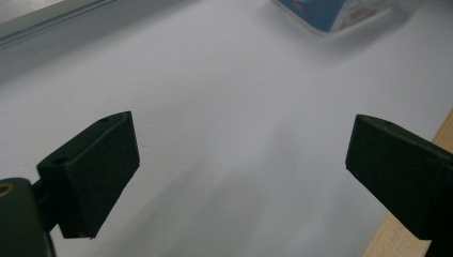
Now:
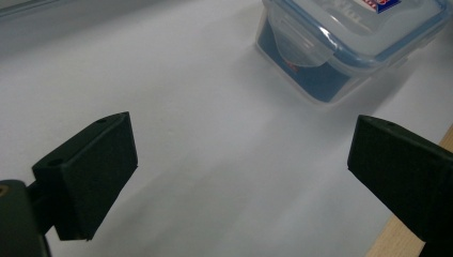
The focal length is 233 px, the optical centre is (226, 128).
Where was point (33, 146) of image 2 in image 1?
[11, 173]
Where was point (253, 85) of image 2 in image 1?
[231, 92]
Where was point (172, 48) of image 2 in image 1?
[149, 65]
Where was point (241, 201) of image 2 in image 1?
[219, 213]
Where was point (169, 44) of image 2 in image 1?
[146, 61]
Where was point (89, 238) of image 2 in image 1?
on the gripper
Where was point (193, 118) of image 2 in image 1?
[169, 131]
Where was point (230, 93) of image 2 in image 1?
[207, 103]
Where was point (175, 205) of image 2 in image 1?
[150, 221]
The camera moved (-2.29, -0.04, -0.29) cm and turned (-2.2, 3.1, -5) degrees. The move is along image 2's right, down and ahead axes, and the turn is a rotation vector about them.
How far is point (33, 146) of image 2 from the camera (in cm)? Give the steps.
Same point in image 1: (11, 173)
Lens distortion: small
Without the rotation = (11, 173) rotated by (2.2, -3.1, 5) degrees = (-15, 146)
Disparity in x = -15 - 33 = -48 px
Pixels from centre = -15 - 226 = -241 px
Depth = (focal length * move right - pixels from centre * move ahead) / disparity = (233 * (-2.29) - (-241) * (-0.29)) / (-48) = (-533.57 - 69.89) / (-48) = -603.46 / (-48) = 12.6 cm
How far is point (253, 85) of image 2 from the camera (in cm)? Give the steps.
Same point in image 1: (231, 92)
Lens distortion: small
Without the rotation = (231, 92) rotated by (2.2, -3.1, 5) degrees = (222, 83)
Disparity in x = 222 - 253 = -31 px
Pixels from centre = 222 - 226 = -4 px
Depth = (focal length * move right - pixels from centre * move ahead) / disparity = (233 * (-2.29) - (-4) * (-0.29)) / (-31) = (-533.57 - 1.16) / (-31) = -534.73 / (-31) = 17.2 cm
